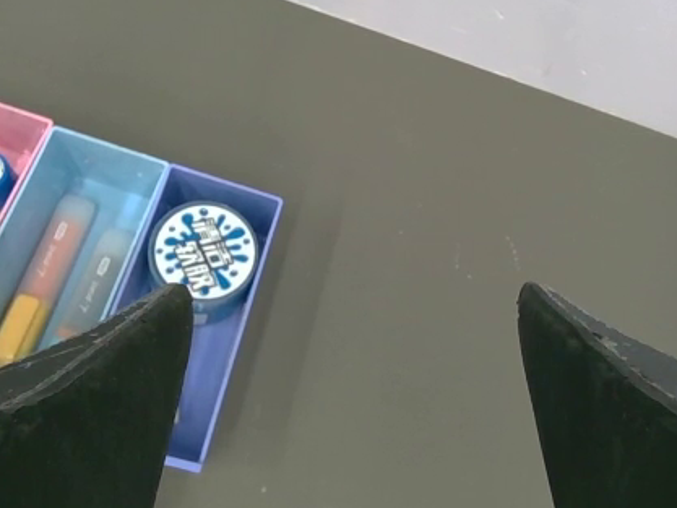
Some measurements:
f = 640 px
**Question:** Depth-wise, the surface at (122, 55) or the surface at (30, 236): which comes first?
**Answer:** The surface at (30, 236) is in front.

**Question:** Depth-wise, the surface at (151, 452) or the surface at (129, 291): which comes first?
**Answer:** The surface at (151, 452) is in front.

**Question:** Find the distance between the surface at (611, 167) and the camera.
**Answer:** The surface at (611, 167) sits about 54.1cm away.

**Question:** the depth at the surface at (659, 302)?
**Answer:** Looks like 51.3cm.

**Question:** How far into the scene is the surface at (642, 299), counting from the camera?
**Answer:** The depth is 51.0cm.

**Question:** Q: distance between the surface at (659, 302) and the surface at (30, 236)?
**Answer:** About 47.5cm, straight-line.

